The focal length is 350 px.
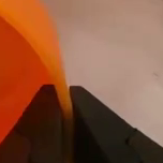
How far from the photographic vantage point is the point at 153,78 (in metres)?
0.201

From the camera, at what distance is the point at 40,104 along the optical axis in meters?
0.090

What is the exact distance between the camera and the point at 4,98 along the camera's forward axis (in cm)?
16.7

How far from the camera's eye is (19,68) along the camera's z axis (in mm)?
165

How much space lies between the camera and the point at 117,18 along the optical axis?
0.185m

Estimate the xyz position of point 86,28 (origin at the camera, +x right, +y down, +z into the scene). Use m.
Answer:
(0.002, -0.028, 0.185)

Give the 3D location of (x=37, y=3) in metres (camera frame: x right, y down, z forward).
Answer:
(-0.022, -0.039, 0.172)

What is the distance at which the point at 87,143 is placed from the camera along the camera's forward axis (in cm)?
8.1

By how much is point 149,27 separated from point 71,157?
11.5 centimetres

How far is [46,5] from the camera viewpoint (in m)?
0.178

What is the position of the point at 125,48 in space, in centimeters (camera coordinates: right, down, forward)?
(2.3, -1.8, 19.2)

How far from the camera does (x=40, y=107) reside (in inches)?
3.48

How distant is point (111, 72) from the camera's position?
19.6 cm
